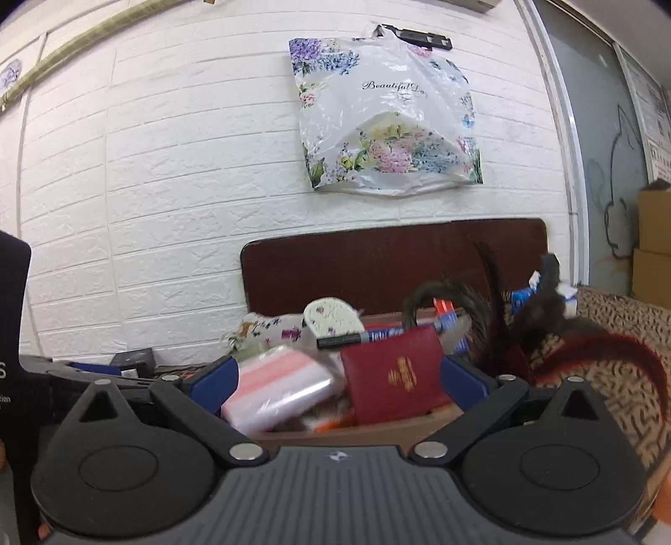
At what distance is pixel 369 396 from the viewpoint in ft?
0.71

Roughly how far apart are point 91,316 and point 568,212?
1370mm

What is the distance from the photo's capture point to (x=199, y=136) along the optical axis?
558 mm

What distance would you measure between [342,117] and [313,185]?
0.509 ft

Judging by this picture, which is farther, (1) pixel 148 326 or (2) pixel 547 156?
(2) pixel 547 156

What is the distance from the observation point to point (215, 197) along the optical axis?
0.59 meters

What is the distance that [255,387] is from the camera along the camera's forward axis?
238mm

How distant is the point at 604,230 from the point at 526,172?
498 mm

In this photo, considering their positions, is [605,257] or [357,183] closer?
[357,183]

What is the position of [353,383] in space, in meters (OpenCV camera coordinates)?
(0.010, 0.069, 0.221)

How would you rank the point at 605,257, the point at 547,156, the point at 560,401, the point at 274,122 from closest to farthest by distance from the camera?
1. the point at 560,401
2. the point at 274,122
3. the point at 547,156
4. the point at 605,257

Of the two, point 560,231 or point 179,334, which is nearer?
point 179,334

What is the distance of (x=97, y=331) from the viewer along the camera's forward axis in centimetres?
56.7

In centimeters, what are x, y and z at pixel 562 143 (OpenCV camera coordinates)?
(72.4, -47.3, 75.2)

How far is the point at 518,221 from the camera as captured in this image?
0.73 m

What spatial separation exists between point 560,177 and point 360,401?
982mm

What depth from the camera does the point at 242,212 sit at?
0.61 meters

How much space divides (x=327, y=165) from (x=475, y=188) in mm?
383

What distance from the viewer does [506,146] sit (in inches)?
28.02

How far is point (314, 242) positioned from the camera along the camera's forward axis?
633 millimetres

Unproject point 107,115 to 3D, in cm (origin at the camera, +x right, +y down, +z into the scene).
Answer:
(-53.8, -40.0, 49.3)

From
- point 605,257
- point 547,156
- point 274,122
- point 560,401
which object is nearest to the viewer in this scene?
point 560,401

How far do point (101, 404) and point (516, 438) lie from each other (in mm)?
109
